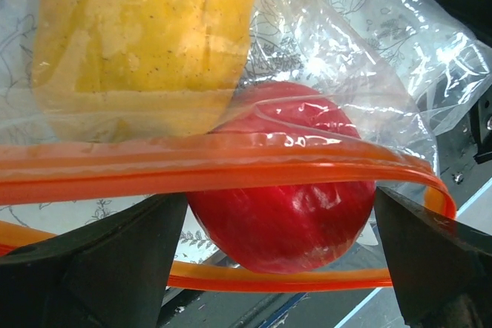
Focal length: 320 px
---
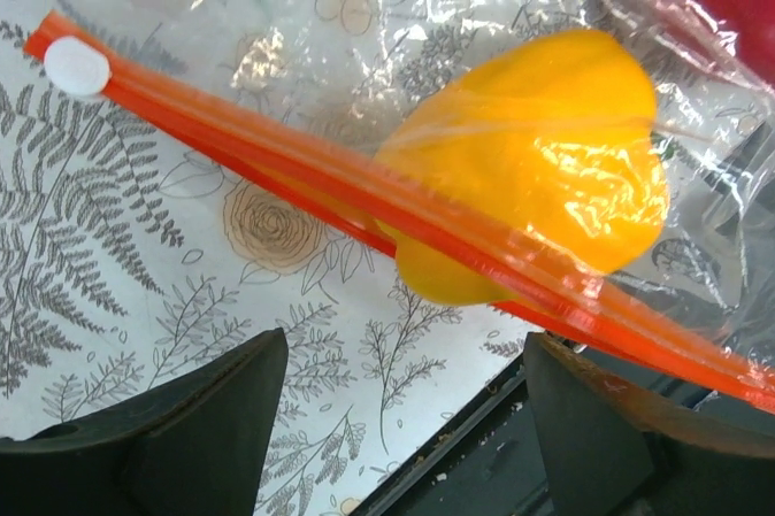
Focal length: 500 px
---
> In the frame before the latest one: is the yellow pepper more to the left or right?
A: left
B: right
A
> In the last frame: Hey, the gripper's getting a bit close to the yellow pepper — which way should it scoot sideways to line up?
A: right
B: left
A
